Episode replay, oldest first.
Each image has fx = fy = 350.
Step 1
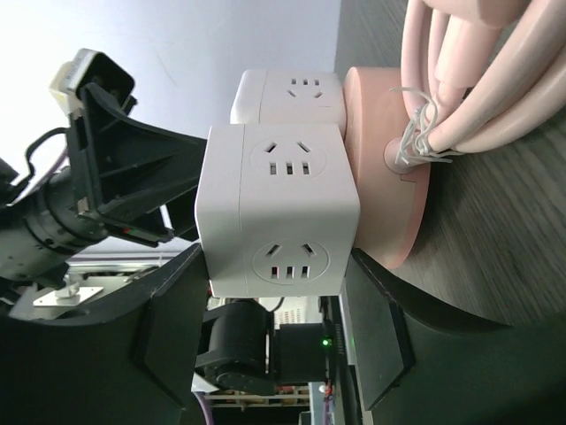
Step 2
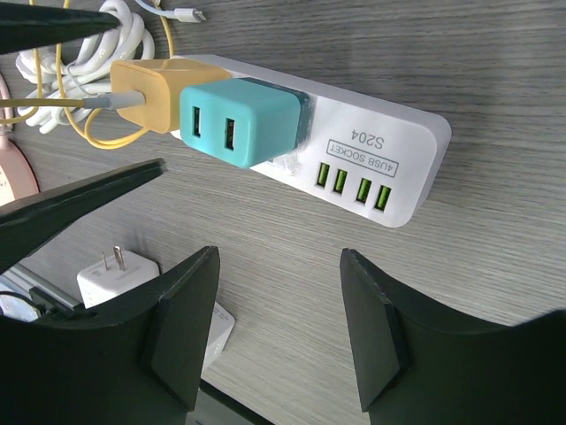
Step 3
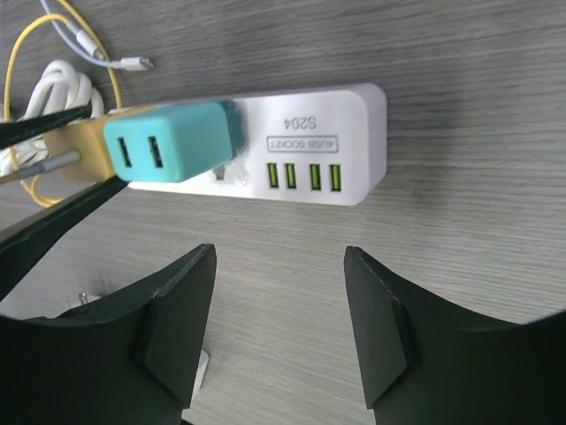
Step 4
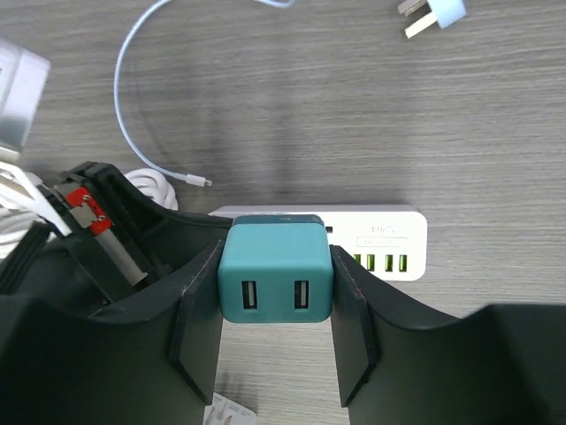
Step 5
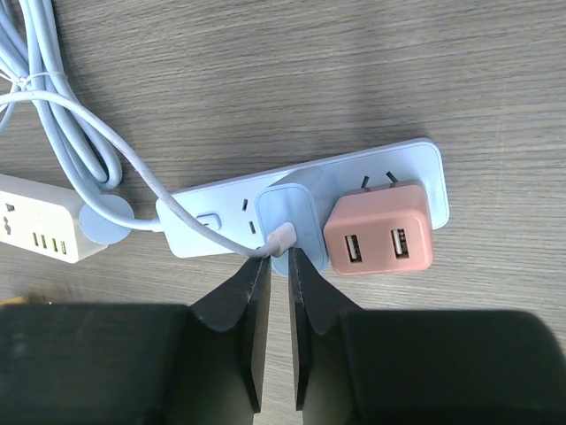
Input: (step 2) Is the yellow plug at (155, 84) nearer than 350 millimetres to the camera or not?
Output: Yes.
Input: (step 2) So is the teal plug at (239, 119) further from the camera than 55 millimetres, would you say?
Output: Yes.
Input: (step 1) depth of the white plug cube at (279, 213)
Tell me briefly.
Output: 120 millimetres, roughly.
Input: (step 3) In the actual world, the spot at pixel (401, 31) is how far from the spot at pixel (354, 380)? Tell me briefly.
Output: The distance is about 206 millimetres.
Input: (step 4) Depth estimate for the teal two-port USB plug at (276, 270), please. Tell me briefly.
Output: I'd say 116 millimetres.
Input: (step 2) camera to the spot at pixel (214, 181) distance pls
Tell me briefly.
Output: Roughly 257 millimetres.
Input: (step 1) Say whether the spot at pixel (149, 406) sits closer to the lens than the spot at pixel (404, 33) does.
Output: Yes.
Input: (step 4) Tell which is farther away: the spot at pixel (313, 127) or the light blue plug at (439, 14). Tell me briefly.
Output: Probably the spot at pixel (313, 127).
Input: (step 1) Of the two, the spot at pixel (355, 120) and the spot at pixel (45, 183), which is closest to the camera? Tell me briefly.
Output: The spot at pixel (355, 120) is the nearer one.
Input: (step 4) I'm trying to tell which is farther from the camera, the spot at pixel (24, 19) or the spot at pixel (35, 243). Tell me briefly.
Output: The spot at pixel (24, 19).
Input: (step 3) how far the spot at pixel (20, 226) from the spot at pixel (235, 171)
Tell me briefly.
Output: Estimated: 94 millimetres.
